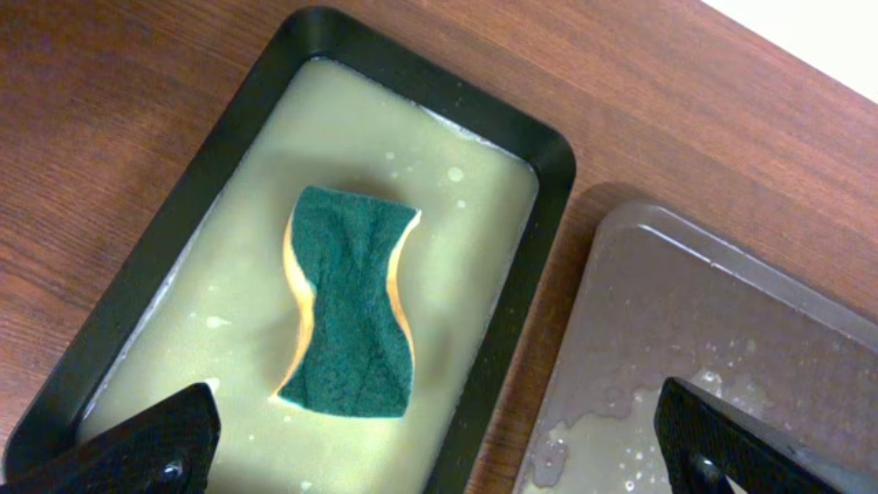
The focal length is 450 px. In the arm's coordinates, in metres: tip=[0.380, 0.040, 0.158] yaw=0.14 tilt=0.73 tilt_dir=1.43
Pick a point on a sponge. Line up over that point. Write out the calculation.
Sponge: at (349, 228)
Going straight down, the gripper lands at: (372, 378)
Gap right in the picture ≈ -0.016 m
Gap up in the picture ≈ 0.075 m
Picture right, in the arm's axes = (cos(yaw), sin(yaw)) = (cos(0.14), sin(0.14)) = (0.990, 0.140)
Picture up, in the arm's axes = (-sin(yaw), cos(yaw)) = (-0.140, 0.990)
Move = gap right · picture right + gap up · picture up = -0.016 · (0.990, 0.140) + 0.075 · (-0.140, 0.990) = (-0.026, 0.072) m
New position = tip + move = (0.380, 0.040) + (-0.026, 0.072) = (0.354, 0.112) m
Length of the move = √((-0.026)² + 0.072²) = 0.077 m
Already lined up (within 0.02 m)? 0.077 ≥ 0.02, so no
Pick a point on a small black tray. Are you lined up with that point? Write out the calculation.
Small black tray: at (318, 33)
Going straight down, the gripper lands at: (372, 378)
Gap right in the picture ≈ -0.040 m
Gap up in the picture ≈ 0.201 m
Picture right, in the arm's axes = (cos(yaw), sin(yaw)) = (cos(0.14), sin(0.14)) = (0.990, 0.140)
Picture up, in the arm's axes = (-sin(yaw), cos(yaw)) = (-0.140, 0.990)
Move = gap right · picture right + gap up · picture up = -0.040 · (0.990, 0.140) + 0.201 · (-0.140, 0.990) = (-0.068, 0.193) m
New position = tip + move = (0.380, 0.040) + (-0.068, 0.193) = (0.312, 0.233) m
Length of the move = √((-0.068)² + 0.193²) = 0.205 m
Lined up (within 0.02 m)? 0.205 ≥ 0.02, so no
